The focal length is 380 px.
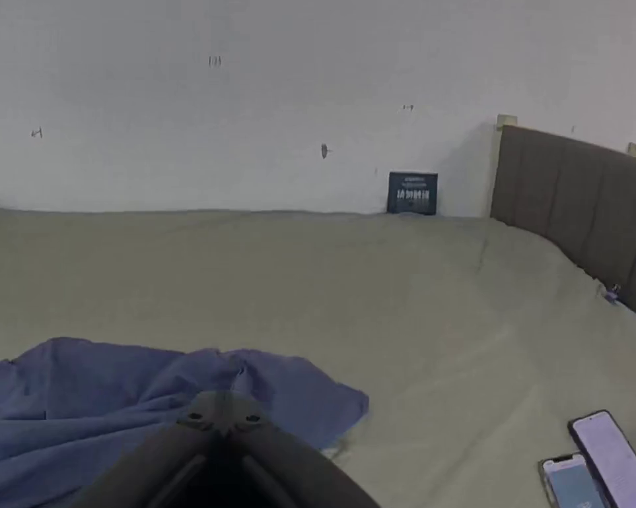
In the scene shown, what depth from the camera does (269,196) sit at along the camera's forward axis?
1.19 m

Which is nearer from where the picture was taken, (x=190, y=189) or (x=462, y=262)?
(x=462, y=262)

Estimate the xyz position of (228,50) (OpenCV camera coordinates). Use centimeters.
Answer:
(-24.3, -60.9, 98.8)

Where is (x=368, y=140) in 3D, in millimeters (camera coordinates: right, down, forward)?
(169, -356, 1161)

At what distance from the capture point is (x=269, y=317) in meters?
0.59

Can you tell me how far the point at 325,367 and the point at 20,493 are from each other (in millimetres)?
385

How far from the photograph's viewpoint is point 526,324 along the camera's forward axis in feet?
1.95

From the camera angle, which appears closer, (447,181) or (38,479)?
(38,479)

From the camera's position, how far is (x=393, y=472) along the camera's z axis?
1.155 ft

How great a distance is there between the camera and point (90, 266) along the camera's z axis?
2.211ft

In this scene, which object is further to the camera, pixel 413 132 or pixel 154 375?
pixel 413 132

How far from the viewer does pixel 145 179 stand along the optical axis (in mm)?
1099

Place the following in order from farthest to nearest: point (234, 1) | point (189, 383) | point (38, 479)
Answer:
point (234, 1)
point (189, 383)
point (38, 479)

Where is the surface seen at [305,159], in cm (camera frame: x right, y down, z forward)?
(-3.4, -29.4, 115.7)

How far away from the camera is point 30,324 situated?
46.6 centimetres

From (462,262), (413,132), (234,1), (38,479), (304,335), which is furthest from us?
(413,132)

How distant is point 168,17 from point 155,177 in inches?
20.42

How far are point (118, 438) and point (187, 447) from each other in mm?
278

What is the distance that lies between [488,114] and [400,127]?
1.113 ft

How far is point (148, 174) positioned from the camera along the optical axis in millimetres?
1095

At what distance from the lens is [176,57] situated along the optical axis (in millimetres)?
970

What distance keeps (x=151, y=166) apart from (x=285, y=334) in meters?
0.82

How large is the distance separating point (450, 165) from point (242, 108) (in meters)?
0.72
